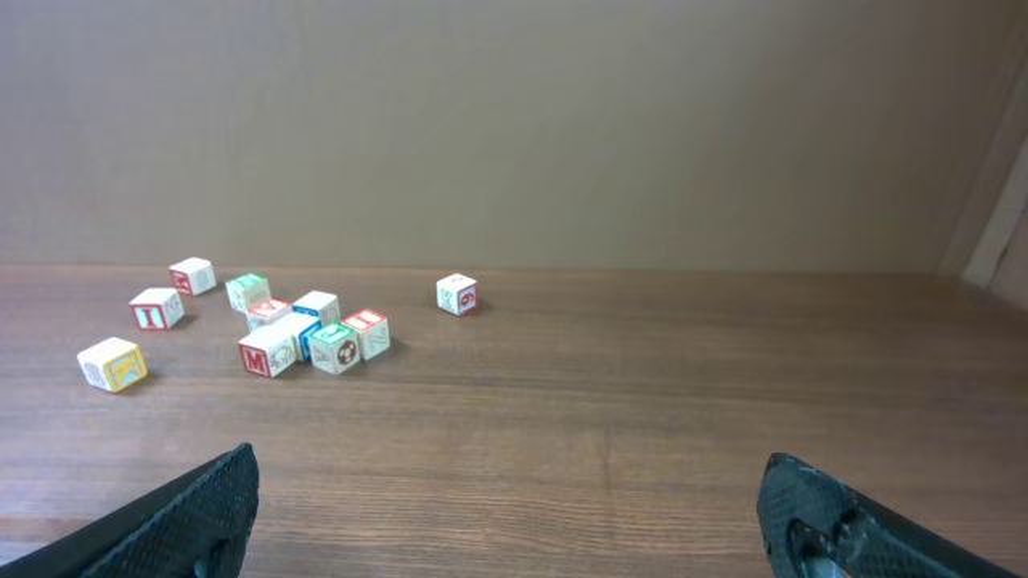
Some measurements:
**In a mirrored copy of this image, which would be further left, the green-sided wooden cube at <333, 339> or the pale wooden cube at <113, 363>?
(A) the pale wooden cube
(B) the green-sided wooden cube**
B

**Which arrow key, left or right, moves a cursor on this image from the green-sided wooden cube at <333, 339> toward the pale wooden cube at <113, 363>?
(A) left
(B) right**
A

